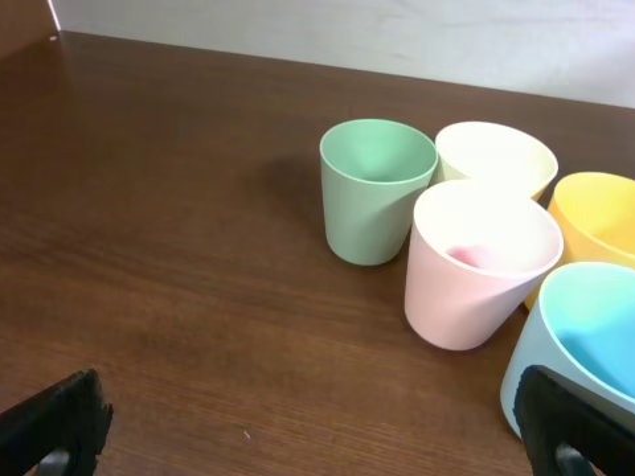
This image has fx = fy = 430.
Prompt: tcp to the round blue plastic cup at x=619, y=332 along the approach axis, how far
Response: 10.6 centimetres

Prompt: left or right to line up w/ the soft pink plastic cup at x=487, y=243?
Response: Right

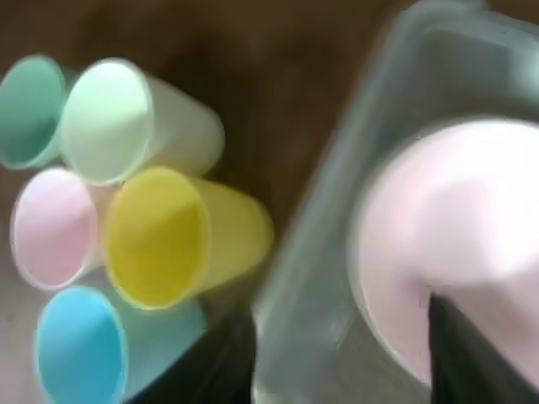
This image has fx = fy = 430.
Prompt: tcp to the green cup at x=29, y=100 along the approach axis, how far
Response: 23.8 centimetres

Prompt: left or right to line up w/ the blue cup at x=103, y=348?
Response: Left

